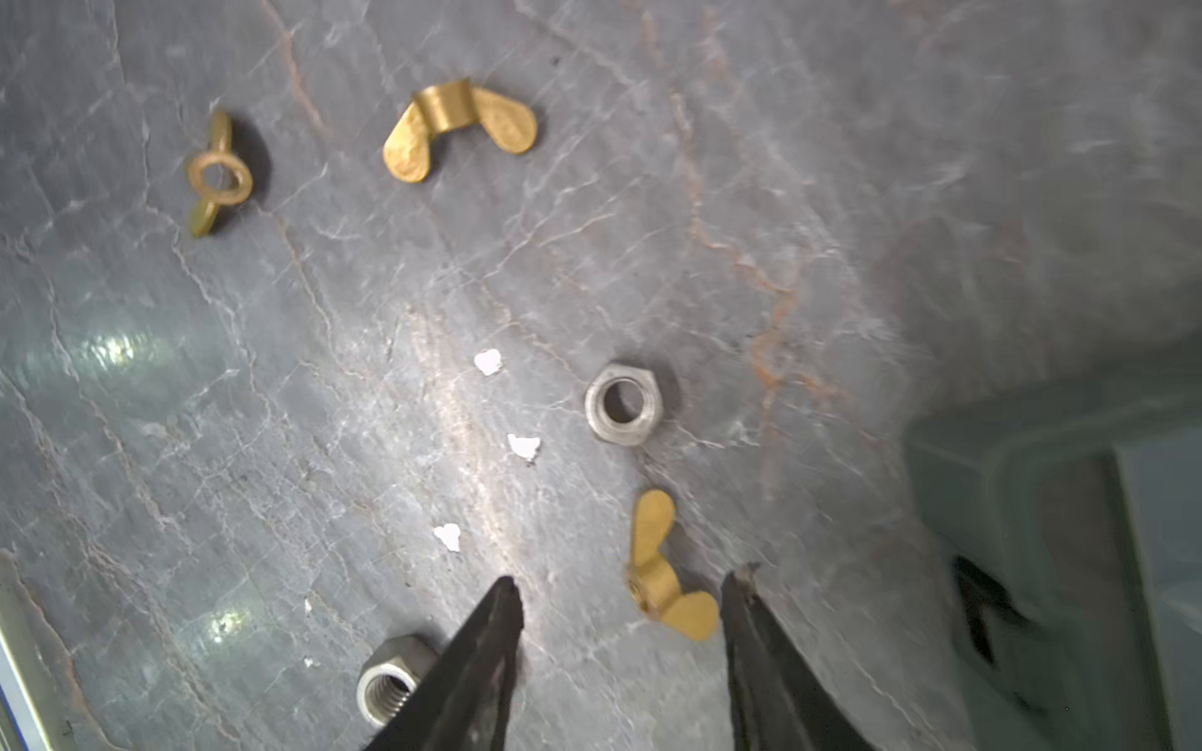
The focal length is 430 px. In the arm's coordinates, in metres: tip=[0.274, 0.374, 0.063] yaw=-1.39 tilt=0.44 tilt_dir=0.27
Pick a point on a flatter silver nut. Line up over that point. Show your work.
Flatter silver nut: at (628, 434)
Going straight down, the gripper lands at: (618, 512)
Gap right in the picture ~ 0.004 m
Gap up in the picture ~ 0.028 m
Picture right, in the arm's axes = (cos(yaw), sin(yaw)) = (cos(-1.39), sin(-1.39)) = (0.180, -0.984)
Picture up, in the arm's axes = (-sin(yaw), cos(yaw)) = (0.984, 0.180)
Move = gap right * picture right + gap up * picture up = 0.004 * (0.180, -0.984) + 0.028 * (0.984, 0.180) = (0.028, 0.001) m
Target = tip + move = (0.274, 0.374) + (0.028, 0.001) = (0.302, 0.375) m
Distance to move = sqrt(0.028**2 + 0.001**2) = 0.028 m
Lined up to begin with (within 0.02 m)? 0.028 >= 0.02, so no
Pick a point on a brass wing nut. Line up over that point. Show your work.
Brass wing nut: at (452, 105)
Going straight down, the gripper lands at: (618, 512)
Gap right in the picture ~ -0.049 m
Gap up in the picture ~ 0.122 m
Picture right, in the arm's axes = (cos(yaw), sin(yaw)) = (cos(-1.39), sin(-1.39)) = (0.180, -0.984)
Picture up, in the arm's axes = (-sin(yaw), cos(yaw)) = (0.984, 0.180)
Move = gap right * picture right + gap up * picture up = -0.049 * (0.180, -0.984) + 0.122 * (0.984, 0.180) = (0.111, 0.070) m
Target = tip + move = (0.274, 0.374) + (0.111, 0.070) = (0.385, 0.444) m
Distance to move = sqrt(0.111**2 + 0.070**2) = 0.131 m
Lined up to begin with (within 0.02 m)? 0.131 >= 0.02, so no
